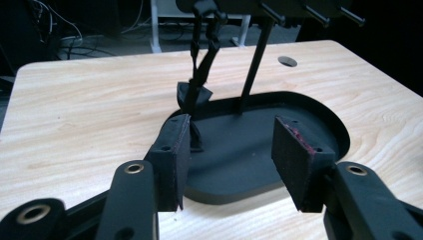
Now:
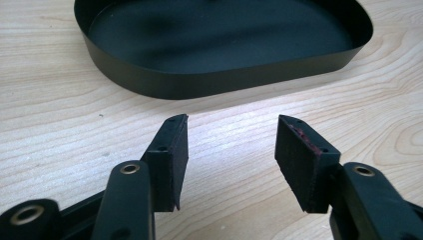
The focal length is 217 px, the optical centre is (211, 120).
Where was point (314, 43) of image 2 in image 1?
hidden
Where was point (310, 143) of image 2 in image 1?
on the gripper
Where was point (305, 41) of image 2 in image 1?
hidden
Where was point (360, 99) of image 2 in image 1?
hidden
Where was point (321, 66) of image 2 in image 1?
hidden
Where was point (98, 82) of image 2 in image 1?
hidden
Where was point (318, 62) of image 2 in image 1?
hidden
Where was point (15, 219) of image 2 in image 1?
on the gripper
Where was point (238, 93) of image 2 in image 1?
[259, 196]
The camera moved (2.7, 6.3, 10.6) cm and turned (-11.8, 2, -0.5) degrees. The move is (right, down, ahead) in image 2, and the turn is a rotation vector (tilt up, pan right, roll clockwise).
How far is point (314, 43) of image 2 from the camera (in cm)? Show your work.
Same point in image 1: hidden, so can't triangulate
Depth ≈ 24.4 cm
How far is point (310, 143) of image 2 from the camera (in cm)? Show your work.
Same point in image 1: it moves with the camera, so can't triangulate
Depth ≈ 7.6 cm
